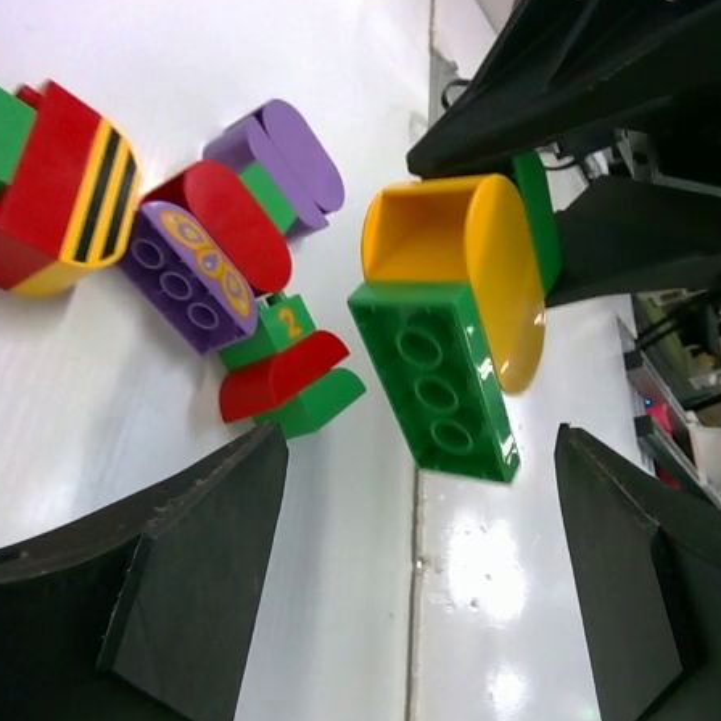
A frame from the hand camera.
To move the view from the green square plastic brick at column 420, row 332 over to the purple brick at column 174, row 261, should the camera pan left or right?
left
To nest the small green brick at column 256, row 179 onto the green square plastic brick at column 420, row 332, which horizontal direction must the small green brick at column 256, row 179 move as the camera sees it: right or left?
right
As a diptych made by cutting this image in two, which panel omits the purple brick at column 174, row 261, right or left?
right
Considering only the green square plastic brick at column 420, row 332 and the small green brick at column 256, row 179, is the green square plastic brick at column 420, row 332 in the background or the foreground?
the foreground
